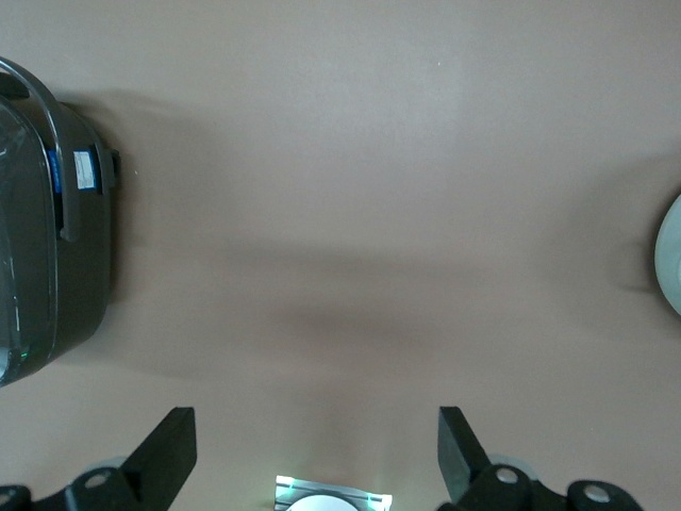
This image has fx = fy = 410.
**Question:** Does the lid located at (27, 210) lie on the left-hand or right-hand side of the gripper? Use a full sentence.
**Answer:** To grasp the lid located at (27, 210), the jaws have to slide left.

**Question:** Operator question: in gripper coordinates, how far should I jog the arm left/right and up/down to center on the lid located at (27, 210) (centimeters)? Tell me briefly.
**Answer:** You'd move 32.5 centimeters left and 9.1 centimeters up.

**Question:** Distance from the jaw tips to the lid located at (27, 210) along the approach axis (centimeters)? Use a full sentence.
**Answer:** The remaining forward travel before the fingers are even with the lid located at (27, 210) is 27.6 centimeters.

